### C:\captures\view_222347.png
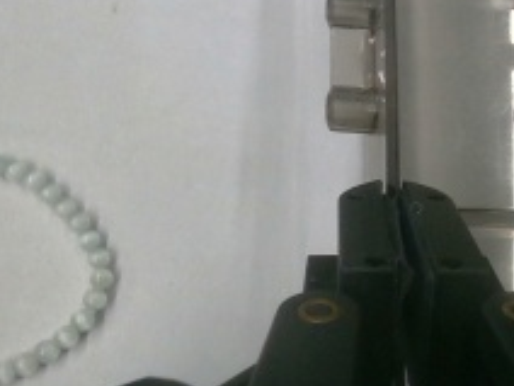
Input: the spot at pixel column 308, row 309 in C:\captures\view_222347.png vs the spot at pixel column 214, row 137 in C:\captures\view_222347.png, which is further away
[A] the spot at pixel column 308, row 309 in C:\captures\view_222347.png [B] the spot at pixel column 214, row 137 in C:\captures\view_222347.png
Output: B
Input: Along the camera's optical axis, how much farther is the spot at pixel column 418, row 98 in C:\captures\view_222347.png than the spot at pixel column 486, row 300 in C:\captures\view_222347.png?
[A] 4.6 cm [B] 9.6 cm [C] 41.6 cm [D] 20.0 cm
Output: B
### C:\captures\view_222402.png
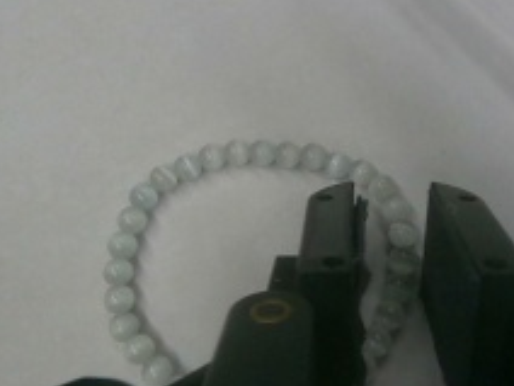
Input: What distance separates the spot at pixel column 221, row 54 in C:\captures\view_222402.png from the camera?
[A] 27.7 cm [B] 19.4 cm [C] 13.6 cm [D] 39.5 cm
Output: C
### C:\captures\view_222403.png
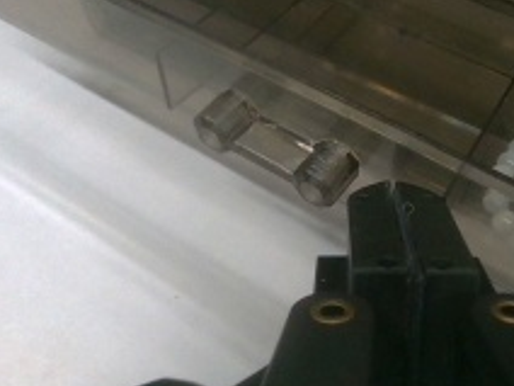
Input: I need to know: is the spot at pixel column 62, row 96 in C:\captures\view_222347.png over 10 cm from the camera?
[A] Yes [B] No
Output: A
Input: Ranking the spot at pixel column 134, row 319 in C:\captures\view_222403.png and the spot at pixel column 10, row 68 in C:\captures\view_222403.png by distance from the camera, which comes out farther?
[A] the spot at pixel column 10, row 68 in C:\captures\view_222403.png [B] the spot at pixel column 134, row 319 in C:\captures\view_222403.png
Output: A
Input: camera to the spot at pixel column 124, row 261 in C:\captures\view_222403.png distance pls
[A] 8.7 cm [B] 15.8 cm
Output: B
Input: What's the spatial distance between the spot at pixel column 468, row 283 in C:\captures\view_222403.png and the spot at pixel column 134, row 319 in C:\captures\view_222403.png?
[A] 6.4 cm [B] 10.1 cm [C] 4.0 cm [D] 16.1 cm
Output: B
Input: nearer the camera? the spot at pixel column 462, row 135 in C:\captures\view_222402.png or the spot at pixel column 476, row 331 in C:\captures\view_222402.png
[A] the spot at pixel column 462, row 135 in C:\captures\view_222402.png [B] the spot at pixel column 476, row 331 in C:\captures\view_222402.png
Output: B
